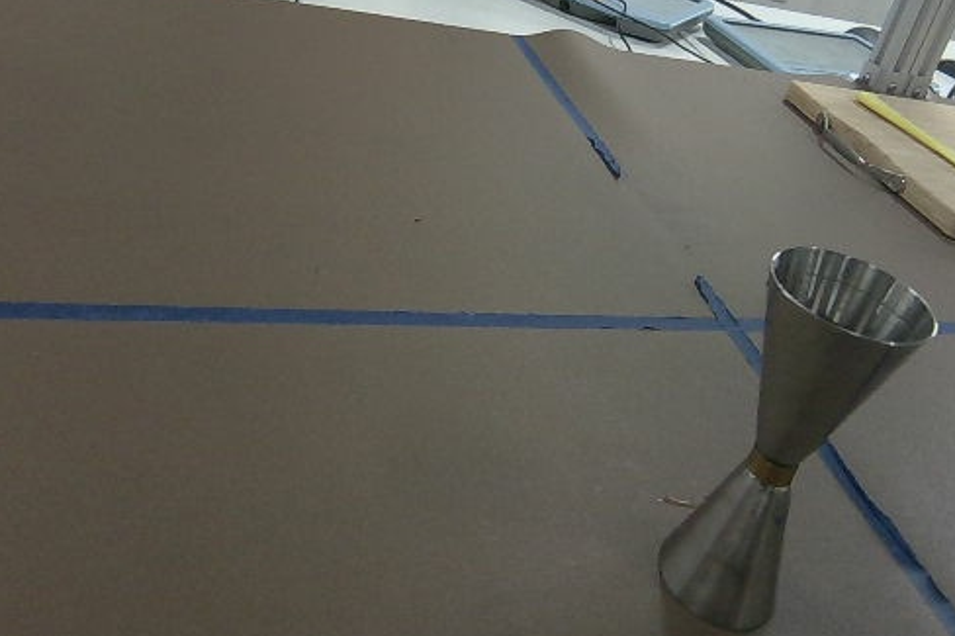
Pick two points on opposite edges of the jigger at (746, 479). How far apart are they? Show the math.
Real span: about 12.5 cm
Opposite edges: (677, 599), (871, 264)
Apparent span = sqrt((871 - 677)^2 + (599 - 264)^2) = 387 px
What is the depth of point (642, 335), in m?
0.42
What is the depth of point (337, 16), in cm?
70.5
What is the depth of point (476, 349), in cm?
38.2
